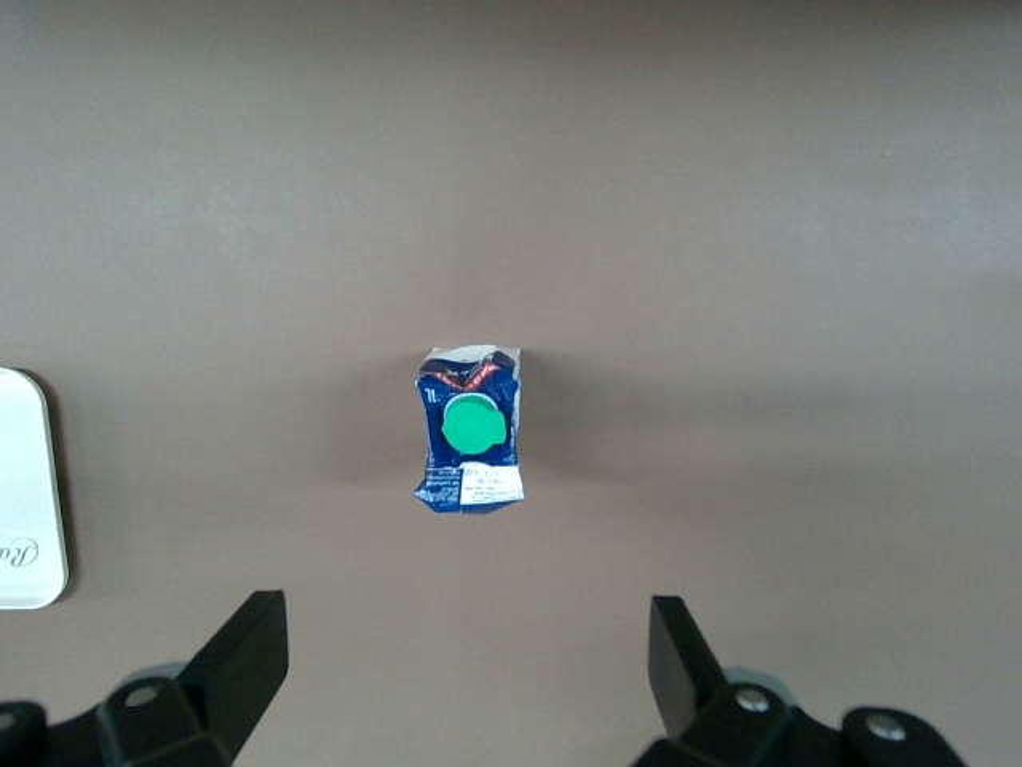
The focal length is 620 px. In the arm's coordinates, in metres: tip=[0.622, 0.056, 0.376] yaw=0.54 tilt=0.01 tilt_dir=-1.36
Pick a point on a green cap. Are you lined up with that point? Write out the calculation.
Green cap: at (473, 427)
Going straight down, the gripper lands at: (494, 450)
Error right in the picture ~ -0.011 m
Error up in the picture ~ 0.015 m
Picture right, in the arm's axes = (cos(yaw), sin(yaw)) = (cos(0.54), sin(0.54)) = (0.858, 0.514)
Picture up, in the arm's axes = (-sin(yaw), cos(yaw)) = (-0.514, 0.858)
Move = error right * picture right + error up * picture up = -0.011 * (0.858, 0.514) + 0.015 * (-0.514, 0.858) = (-0.017, 0.007) m
Goal = tip + move = (0.622, 0.056) + (-0.017, 0.007) = (0.605, 0.063) m
Length of the move = sqrt((-0.017)**2 + 0.007**2) = 0.018 m
Lined up (within 0.02 m)? 0.018 < 0.02, so yes
